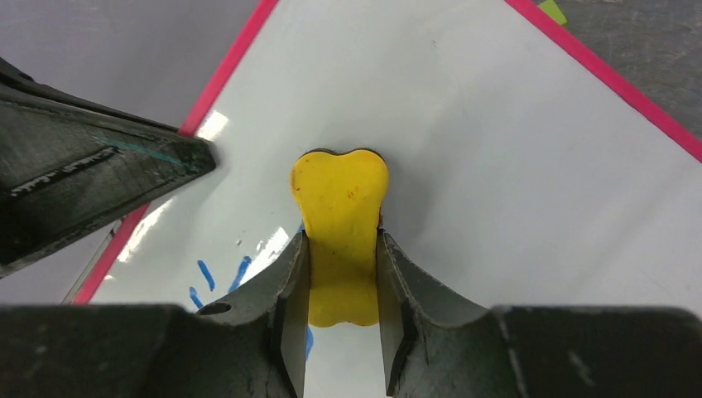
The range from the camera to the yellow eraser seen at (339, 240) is five inches.
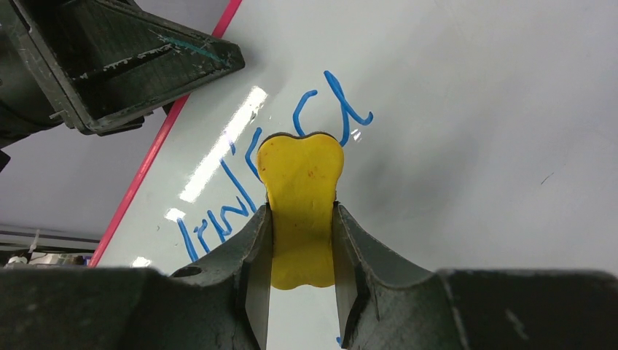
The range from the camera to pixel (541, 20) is six inches.
